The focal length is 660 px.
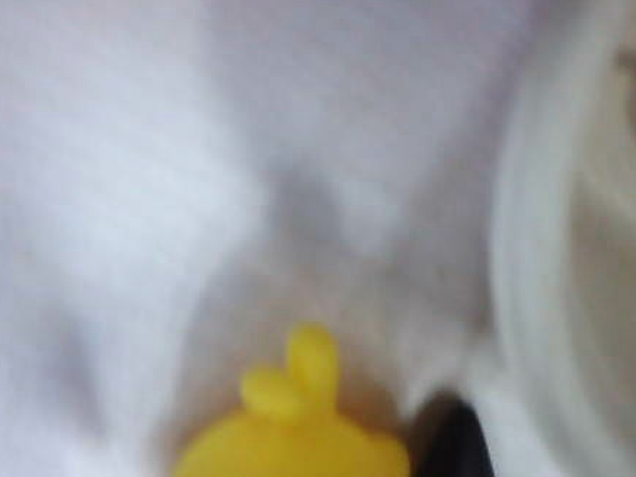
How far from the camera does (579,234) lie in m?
0.10

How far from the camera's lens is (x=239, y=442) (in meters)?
0.09

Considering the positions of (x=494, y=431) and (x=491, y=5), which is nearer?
(x=491, y=5)

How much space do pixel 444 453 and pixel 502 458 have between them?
0.047ft

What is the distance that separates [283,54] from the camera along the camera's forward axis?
92mm

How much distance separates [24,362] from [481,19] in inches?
3.41

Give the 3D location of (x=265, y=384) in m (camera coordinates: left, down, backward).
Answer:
(0.007, 0.019, -0.087)

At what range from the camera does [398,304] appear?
4.13 inches

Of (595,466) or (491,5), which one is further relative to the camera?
(595,466)

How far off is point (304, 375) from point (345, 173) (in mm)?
30

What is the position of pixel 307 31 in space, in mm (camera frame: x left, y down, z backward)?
(1, -28, -91)

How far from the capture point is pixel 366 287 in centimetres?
10.4

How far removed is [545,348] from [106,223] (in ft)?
0.23

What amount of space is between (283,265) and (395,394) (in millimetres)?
30

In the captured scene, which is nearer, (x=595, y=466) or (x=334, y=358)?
(x=334, y=358)

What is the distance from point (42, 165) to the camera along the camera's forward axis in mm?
97

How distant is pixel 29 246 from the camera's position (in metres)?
0.10

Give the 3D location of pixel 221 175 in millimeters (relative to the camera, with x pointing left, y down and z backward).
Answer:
(14, -9, -97)

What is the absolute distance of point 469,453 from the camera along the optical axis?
0.353 feet

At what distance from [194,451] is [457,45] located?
6.8 centimetres

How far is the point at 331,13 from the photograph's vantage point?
0.295ft
